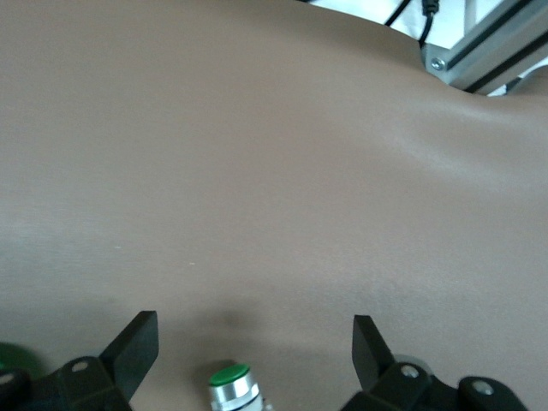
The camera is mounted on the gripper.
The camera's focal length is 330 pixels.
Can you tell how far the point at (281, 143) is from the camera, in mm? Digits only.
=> 248
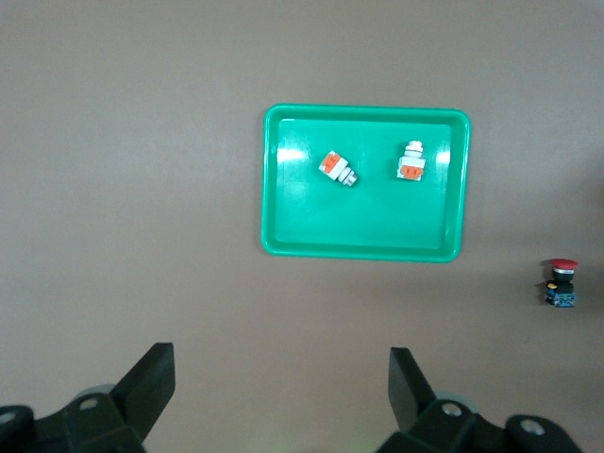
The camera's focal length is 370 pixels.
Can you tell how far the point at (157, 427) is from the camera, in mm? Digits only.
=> 707
